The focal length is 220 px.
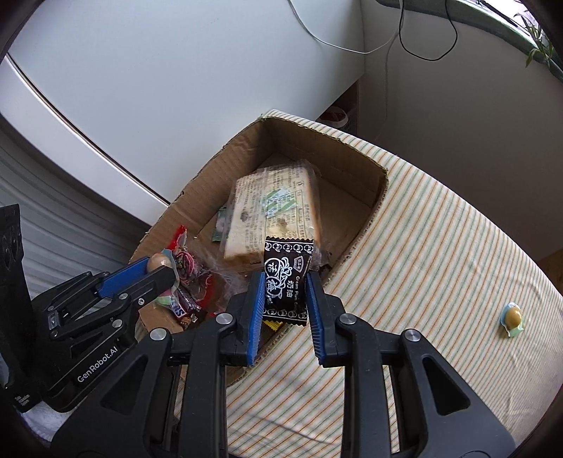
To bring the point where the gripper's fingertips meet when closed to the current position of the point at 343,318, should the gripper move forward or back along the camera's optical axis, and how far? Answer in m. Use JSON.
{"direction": "back", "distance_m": 0.053}

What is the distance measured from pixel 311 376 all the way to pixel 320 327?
0.14 m

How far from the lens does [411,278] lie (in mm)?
183

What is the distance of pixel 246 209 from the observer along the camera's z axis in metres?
0.20

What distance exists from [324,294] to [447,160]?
675mm

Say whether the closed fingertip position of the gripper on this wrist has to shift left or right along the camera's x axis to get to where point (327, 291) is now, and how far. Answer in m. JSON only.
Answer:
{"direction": "right", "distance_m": 0.043}

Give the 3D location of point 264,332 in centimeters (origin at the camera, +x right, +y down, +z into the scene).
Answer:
(-1.7, 10.5, 19.0)

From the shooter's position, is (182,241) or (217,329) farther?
(182,241)

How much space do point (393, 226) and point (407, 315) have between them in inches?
3.70

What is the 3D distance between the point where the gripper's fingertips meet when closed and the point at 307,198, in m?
0.08

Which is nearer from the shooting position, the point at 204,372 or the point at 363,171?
the point at 204,372

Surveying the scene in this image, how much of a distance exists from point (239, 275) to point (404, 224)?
17.5cm

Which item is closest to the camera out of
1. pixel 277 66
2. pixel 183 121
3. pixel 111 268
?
pixel 183 121

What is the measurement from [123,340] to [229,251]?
0.11m

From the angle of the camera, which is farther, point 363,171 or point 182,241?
point 182,241

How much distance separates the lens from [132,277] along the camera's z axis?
0.455 ft

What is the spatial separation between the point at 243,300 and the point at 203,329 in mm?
26

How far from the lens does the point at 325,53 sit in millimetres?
339

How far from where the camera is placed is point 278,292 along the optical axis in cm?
11.7

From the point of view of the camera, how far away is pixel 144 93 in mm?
172

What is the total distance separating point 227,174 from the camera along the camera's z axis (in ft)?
0.81

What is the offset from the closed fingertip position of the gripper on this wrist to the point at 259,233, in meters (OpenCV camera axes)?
(-0.020, -0.028, 0.047)

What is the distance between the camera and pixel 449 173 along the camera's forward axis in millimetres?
535

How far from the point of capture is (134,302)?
0.10 metres

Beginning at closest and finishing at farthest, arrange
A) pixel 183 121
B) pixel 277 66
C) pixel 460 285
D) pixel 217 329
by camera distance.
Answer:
pixel 217 329 < pixel 460 285 < pixel 183 121 < pixel 277 66

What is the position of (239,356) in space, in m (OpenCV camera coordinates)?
(-0.015, 0.046, 0.064)

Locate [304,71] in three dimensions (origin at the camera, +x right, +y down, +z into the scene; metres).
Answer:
(0.043, -0.286, 0.338)
